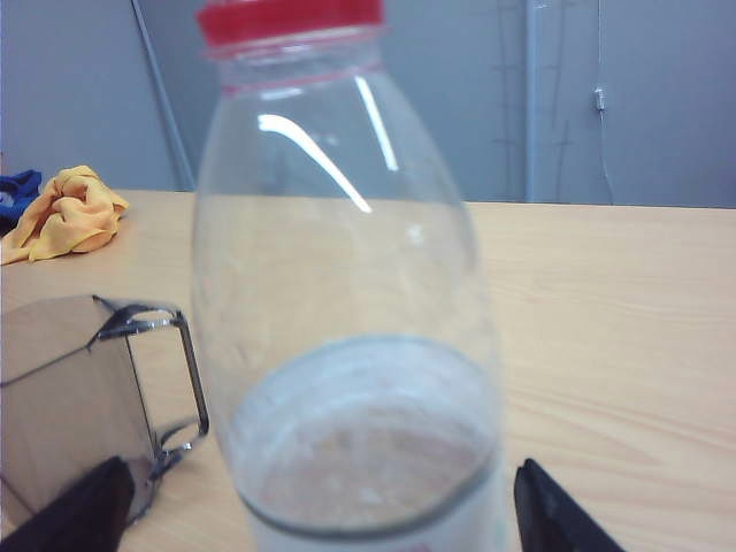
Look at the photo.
Would the spot at (x=572, y=490) be farther from the viewpoint than the spot at (x=629, y=165)?
A: No
B: Yes
A: No
I need to know which is nearer the camera, the spot at (x=680, y=211) or the spot at (x=17, y=93).
A: the spot at (x=17, y=93)
B: the spot at (x=680, y=211)
B: the spot at (x=680, y=211)
What's the z-distance of the spot at (x=189, y=132) from the camera?
A: 6.74m
B: 4.57m
C: 3.10m
D: 2.11m
D: 2.11m
Quick one: the spot at (x=620, y=411) or the spot at (x=155, y=129), which is farther out from the camera?
A: the spot at (x=155, y=129)
B: the spot at (x=620, y=411)
A: the spot at (x=155, y=129)
What is the distance between the spot at (x=17, y=93) and the spot at (x=620, y=411), measured point to point?
A: 4.07m
B: 18.21m
C: 8.61m
D: 1.92m
D: 1.92m
Between the spot at (x=629, y=165) and the spot at (x=155, y=129), what's the distance?
A: 1.73m
B: 3.60m
A: 1.73m
